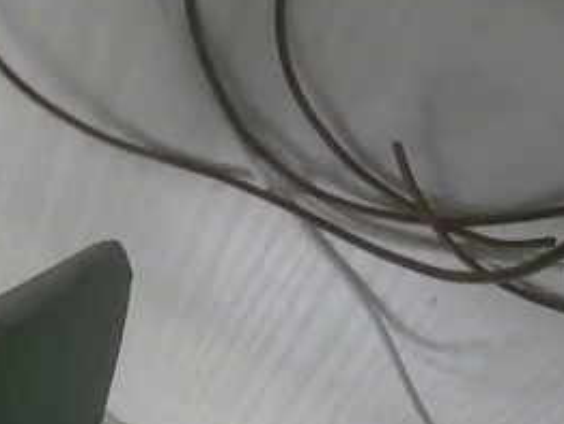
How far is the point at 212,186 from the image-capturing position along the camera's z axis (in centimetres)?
16.7

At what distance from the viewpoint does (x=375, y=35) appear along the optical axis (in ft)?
0.463

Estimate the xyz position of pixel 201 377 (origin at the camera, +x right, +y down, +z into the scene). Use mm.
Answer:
(-18, 38, 197)

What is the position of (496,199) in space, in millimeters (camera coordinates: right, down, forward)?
(39, -2, 151)

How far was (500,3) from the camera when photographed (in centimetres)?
13.2

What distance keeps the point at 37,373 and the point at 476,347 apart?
91mm

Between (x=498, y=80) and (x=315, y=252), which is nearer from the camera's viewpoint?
(x=498, y=80)

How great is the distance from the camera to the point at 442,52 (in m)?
0.139

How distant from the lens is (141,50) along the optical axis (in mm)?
156

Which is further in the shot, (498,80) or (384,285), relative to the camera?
(384,285)

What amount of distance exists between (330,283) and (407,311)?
17mm

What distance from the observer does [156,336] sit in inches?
7.65

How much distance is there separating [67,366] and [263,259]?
0.187 feet

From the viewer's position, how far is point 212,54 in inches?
5.98

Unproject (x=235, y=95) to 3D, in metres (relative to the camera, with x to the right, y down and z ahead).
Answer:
(-0.008, -0.022, 0.155)

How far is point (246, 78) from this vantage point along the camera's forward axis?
153 millimetres

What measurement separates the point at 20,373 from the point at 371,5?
0.078 meters

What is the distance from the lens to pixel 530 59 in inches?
5.33

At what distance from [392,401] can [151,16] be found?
9.6 cm

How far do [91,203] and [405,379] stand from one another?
0.076m
